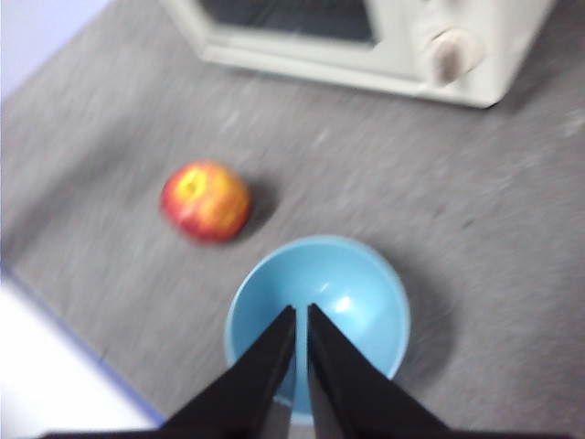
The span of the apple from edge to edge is 0.08 m.
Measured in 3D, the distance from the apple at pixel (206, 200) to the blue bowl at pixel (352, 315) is 0.15 m.
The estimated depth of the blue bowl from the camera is 0.31 m.
